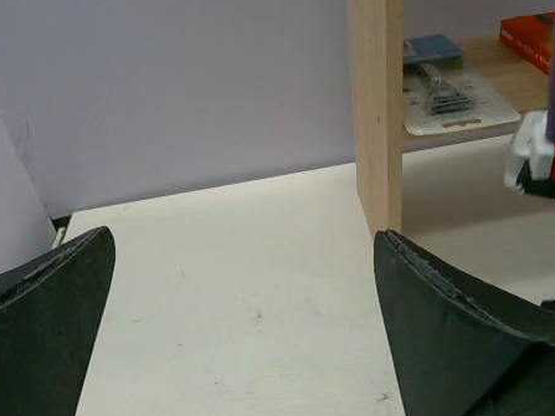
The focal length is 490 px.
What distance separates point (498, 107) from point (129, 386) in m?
0.473

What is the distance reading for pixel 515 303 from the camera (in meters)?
0.091

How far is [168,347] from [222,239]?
0.600ft

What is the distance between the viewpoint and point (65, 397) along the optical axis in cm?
11.4

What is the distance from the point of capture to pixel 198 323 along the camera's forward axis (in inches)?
23.04

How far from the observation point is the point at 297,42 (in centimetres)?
67.3

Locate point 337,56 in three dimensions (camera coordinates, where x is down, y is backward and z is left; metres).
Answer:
(-0.217, -0.692, -0.085)

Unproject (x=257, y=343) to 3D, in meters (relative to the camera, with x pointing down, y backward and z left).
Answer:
(0.150, -0.552, 0.022)

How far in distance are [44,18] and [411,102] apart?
47.8 centimetres

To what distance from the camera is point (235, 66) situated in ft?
2.241

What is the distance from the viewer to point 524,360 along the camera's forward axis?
67mm

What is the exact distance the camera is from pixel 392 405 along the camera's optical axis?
18.71 inches

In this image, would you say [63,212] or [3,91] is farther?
[63,212]

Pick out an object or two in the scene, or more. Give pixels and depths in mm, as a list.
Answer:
- shelf post [376, 51]: 448 mm

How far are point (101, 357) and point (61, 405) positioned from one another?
1.621ft

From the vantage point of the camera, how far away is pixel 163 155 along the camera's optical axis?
75.7cm

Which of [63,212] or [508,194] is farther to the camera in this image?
[63,212]

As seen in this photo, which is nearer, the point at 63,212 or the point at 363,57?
the point at 363,57
